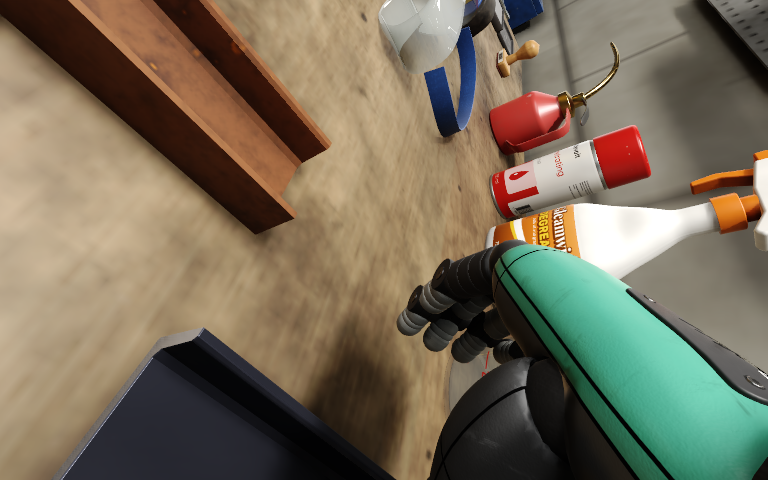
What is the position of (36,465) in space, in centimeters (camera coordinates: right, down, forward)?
(-10.1, 6.6, 11.8)

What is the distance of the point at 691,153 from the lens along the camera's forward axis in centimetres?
56.0

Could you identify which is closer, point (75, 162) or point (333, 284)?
point (75, 162)

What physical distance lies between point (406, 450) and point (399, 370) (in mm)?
49

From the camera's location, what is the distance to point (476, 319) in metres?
0.21

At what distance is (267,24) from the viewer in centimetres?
25.4

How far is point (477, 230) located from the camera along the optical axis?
46.1 cm

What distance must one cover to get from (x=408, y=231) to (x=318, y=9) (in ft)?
0.60

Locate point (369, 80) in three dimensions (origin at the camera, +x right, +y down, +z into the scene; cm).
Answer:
(-1.2, -13.5, 34.3)

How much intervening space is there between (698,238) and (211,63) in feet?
1.78

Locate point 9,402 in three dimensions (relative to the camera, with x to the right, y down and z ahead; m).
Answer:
(-0.108, 0.047, 0.117)

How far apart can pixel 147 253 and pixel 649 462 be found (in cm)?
16.8

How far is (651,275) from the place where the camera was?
482mm

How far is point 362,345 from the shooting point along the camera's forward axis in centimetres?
24.9

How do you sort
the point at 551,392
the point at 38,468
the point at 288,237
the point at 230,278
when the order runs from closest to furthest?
the point at 551,392
the point at 38,468
the point at 230,278
the point at 288,237

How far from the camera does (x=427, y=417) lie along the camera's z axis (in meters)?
0.29

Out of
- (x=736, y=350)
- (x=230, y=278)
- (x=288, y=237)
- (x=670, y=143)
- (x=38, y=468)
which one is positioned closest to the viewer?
(x=38, y=468)

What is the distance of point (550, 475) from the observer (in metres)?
0.09

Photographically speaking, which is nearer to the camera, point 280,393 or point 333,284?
point 280,393

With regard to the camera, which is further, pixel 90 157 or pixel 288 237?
pixel 288 237

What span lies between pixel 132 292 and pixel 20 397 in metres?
0.04

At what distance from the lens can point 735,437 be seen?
0.06 meters

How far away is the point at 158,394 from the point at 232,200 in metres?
0.09
